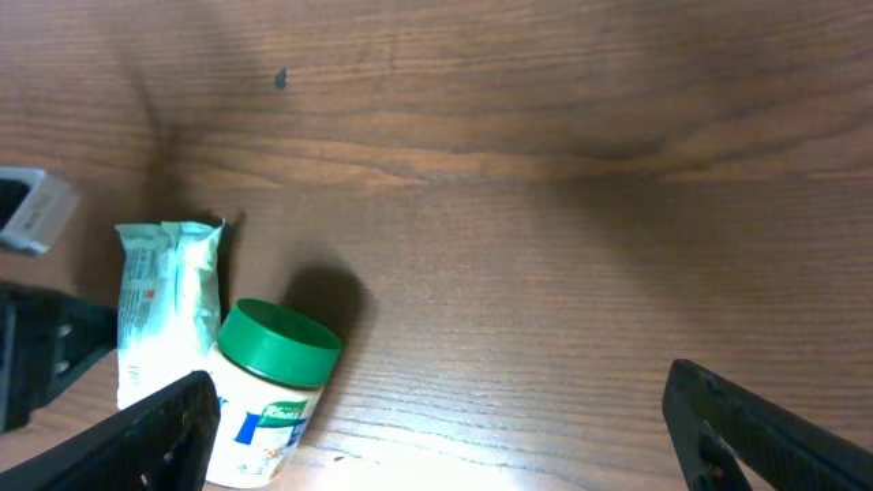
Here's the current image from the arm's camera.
How much more must the gripper move forward for its fingers to be level with the green lid at 283,347?
Answer:
0.11 m.
Where does the green lid at 283,347 sit laterally compared with the fingertips?
Answer:
0.08 m to the left.
